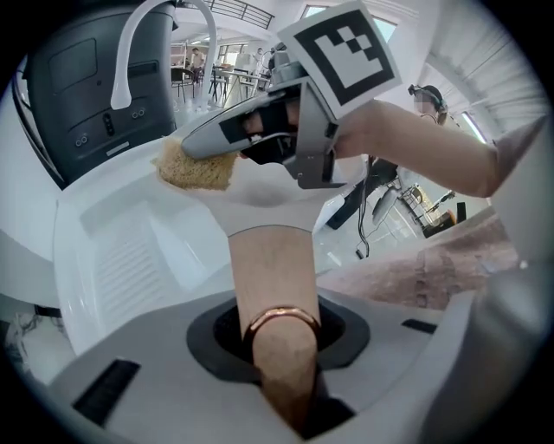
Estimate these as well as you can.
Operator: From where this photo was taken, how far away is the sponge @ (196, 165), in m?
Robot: 0.117
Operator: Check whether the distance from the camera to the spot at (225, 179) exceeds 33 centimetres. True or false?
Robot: False.
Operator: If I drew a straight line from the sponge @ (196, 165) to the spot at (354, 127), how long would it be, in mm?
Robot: 150
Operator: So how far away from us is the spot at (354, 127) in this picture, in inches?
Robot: 3.3
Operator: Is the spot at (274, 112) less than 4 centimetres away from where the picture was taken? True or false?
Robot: False.
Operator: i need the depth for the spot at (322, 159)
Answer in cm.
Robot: 11.4
